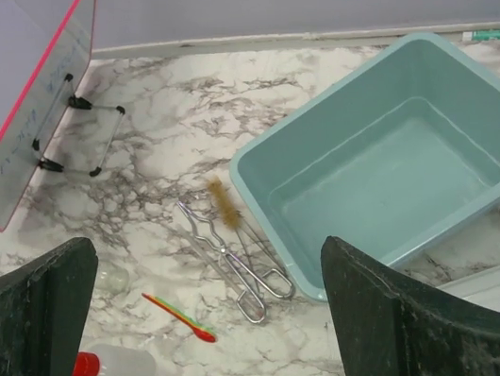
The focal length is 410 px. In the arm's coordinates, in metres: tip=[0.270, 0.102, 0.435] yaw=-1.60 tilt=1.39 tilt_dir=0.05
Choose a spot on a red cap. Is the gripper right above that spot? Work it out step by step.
Red cap: pixel (87, 364)
Going straight down, the gripper lands at: (349, 362)
Offset right in the image ≈ -0.286 m
Offset up in the image ≈ -0.002 m
Image right, in the arm's axes = (cos(yaw), sin(yaw)) = (cos(-1.60), sin(-1.60)) = (-0.029, -1.000)
Image up, in the arm's axes = (-sin(yaw), cos(yaw)) = (1.000, -0.029)
Move = offset right · image right + offset up · image up = -0.286 · (-0.029, -1.000) + (-0.002) · (1.000, -0.029) = (0.006, 0.286) m
Target = tip + move = (0.270, 0.102) + (0.006, 0.286) = (0.276, 0.388) m
Length of the move = √(0.006² + 0.286²) = 0.286 m
Lined up (within 0.02 m)? 0.286 ≥ 0.02, so no
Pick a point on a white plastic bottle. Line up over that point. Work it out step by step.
White plastic bottle: pixel (114, 369)
Going straight down, the gripper lands at: (349, 362)
Offset right in the image ≈ -0.276 m
Offset up in the image ≈ -0.006 m
Image right, in the arm's axes = (cos(yaw), sin(yaw)) = (cos(-1.60), sin(-1.60)) = (-0.029, -1.000)
Image up, in the arm's axes = (-sin(yaw), cos(yaw)) = (1.000, -0.029)
Move = offset right · image right + offset up · image up = -0.276 · (-0.029, -1.000) + (-0.006) · (1.000, -0.029) = (0.002, 0.276) m
Target = tip + move = (0.270, 0.102) + (0.002, 0.276) = (0.272, 0.378) m
Length of the move = √(0.002² + 0.276²) = 0.276 m
Lined up before the move (within 0.02 m)? 0.276 ≥ 0.02, so no
